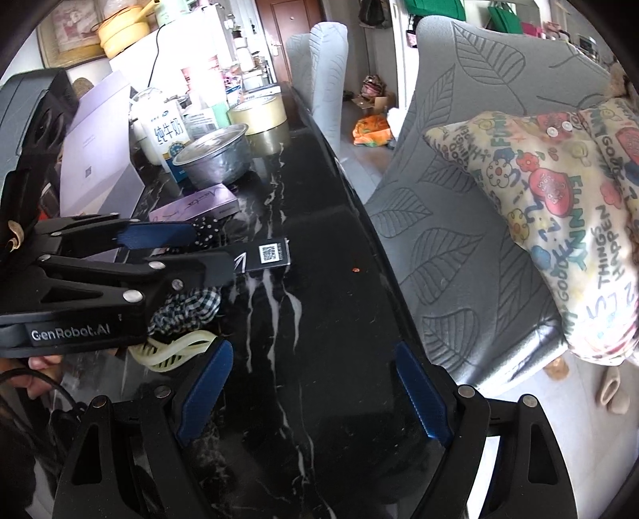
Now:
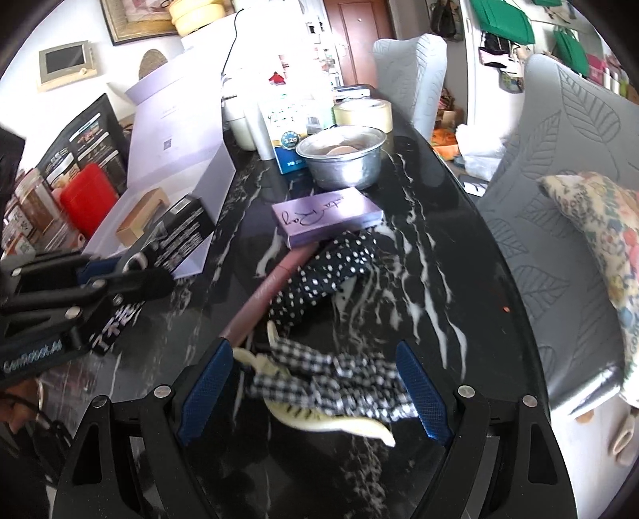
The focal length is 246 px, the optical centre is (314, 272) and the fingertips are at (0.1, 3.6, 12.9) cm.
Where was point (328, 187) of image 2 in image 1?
[201, 188]
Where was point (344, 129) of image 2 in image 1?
[219, 130]
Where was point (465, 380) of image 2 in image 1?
[298, 347]
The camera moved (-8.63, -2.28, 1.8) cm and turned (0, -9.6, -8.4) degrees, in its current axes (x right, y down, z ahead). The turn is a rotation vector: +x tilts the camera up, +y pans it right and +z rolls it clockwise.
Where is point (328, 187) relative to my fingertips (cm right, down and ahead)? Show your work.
In image 1: (201, 188)
Lens distortion: too large to triangulate
Depth ≈ 25.3 cm
Right of the camera ≈ 1.6 cm
Down from the camera ≈ -9.1 cm
From the fingertips = (right, down, depth) - fingertips = (1.6, -9.1, 25.3) - (0.1, 3.6, 12.9) = (1.5, -12.7, 12.4) cm
Between the fingers? no
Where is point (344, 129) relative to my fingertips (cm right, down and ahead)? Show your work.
In image 1: (219, 130)
Lens distortion: too large to triangulate
Depth ≈ 26.6 cm
Right of the camera ≈ 3.7 cm
Down from the camera ≈ -17.7 cm
From the fingertips = (right, down, depth) - fingertips = (3.7, -17.7, 26.6) - (0.1, 3.6, 12.9) = (3.6, -21.3, 13.7) cm
Between the fingers? no
